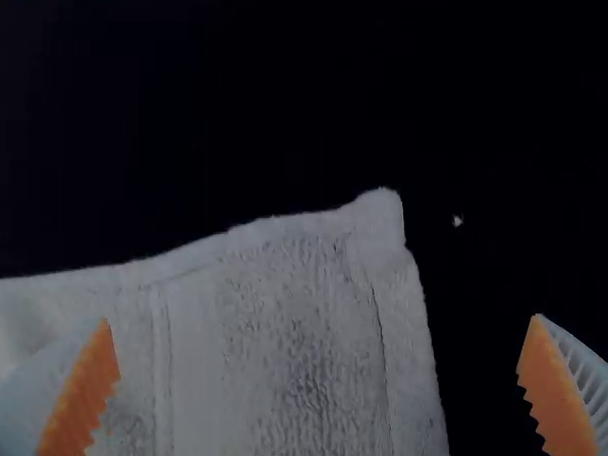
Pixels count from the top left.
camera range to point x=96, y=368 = 11.4 cm
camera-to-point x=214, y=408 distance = 14.9 cm
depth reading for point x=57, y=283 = 19.5 cm
